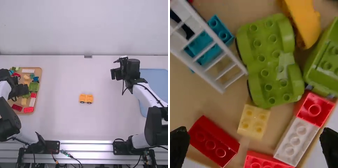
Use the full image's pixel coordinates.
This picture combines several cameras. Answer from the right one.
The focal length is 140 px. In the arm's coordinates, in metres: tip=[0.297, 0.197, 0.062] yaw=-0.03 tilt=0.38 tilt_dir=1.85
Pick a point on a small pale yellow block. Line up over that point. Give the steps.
Small pale yellow block: pixel (254, 121)
Where the gripper would land: (261, 108)
Error right in the picture ≈ -0.009 m
Error up in the picture ≈ -0.016 m
Picture right, in the arm's axes = (cos(yaw), sin(yaw)) = (cos(-0.03), sin(-0.03)) = (1.000, -0.030)
Picture up, in the arm's axes = (-sin(yaw), cos(yaw)) = (0.030, 1.000)
Move = error right · picture right + error up · picture up = -0.009 · (1.000, -0.030) + (-0.016) · (0.030, 1.000) = (-0.009, -0.016) m
New position = tip + move = (0.297, 0.197) + (-0.009, -0.016) = (0.288, 0.181) m
Length of the move = √((-0.009)² + (-0.016)²) = 0.018 m
Lined up to begin with (within 0.02 m)? 0.018 < 0.02, so yes
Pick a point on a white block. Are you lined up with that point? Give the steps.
White block: pixel (291, 141)
Where the gripper would land: (261, 108)
Error right in the picture ≈ 0.038 m
Error up in the picture ≈ -0.046 m
Picture right, in the arm's axes = (cos(yaw), sin(yaw)) = (cos(-0.03), sin(-0.03)) = (1.000, -0.030)
Picture up, in the arm's axes = (-sin(yaw), cos(yaw)) = (0.030, 1.000)
Move = error right · picture right + error up · picture up = 0.038 · (1.000, -0.030) + (-0.046) · (0.030, 1.000) = (0.037, -0.047) m
New position = tip + move = (0.297, 0.197) + (0.037, -0.047) = (0.334, 0.150) m
Length of the move = √(0.037² + (-0.047)²) = 0.060 m
Lined up (within 0.02 m)? 0.060 ≥ 0.02, so no
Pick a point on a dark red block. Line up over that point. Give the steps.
Dark red block: pixel (213, 141)
Where the gripper would land: (261, 108)
Error right in the picture ≈ -0.060 m
Error up in the picture ≈ -0.044 m
Picture right, in the arm's axes = (cos(yaw), sin(yaw)) = (cos(-0.03), sin(-0.03)) = (1.000, -0.030)
Picture up, in the arm's axes = (-sin(yaw), cos(yaw)) = (0.030, 1.000)
Move = error right · picture right + error up · picture up = -0.060 · (1.000, -0.030) + (-0.044) · (0.030, 1.000) = (-0.061, -0.042) m
New position = tip + move = (0.297, 0.197) + (-0.061, -0.042) = (0.236, 0.155) m
Length of the move = √((-0.061)² + (-0.042)²) = 0.074 m
Lined up to begin with (within 0.02 m)? 0.074 ≥ 0.02, so no
